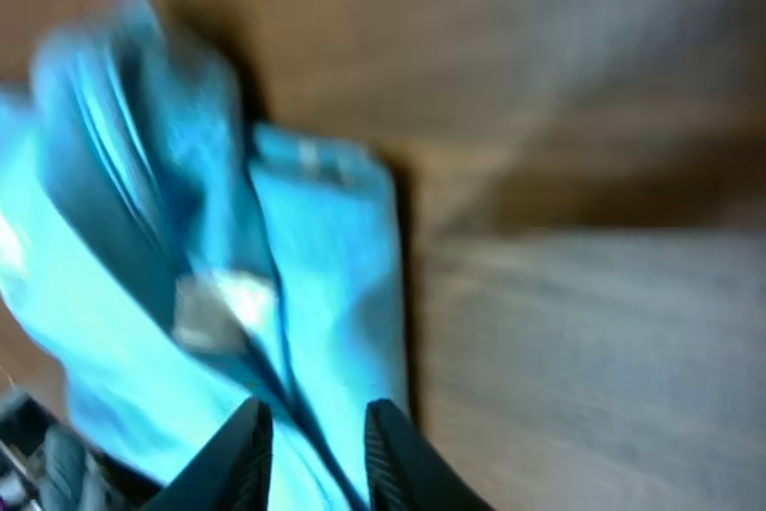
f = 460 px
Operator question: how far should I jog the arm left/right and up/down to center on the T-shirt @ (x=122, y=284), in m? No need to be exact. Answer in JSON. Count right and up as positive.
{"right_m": -0.06, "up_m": 0.00}
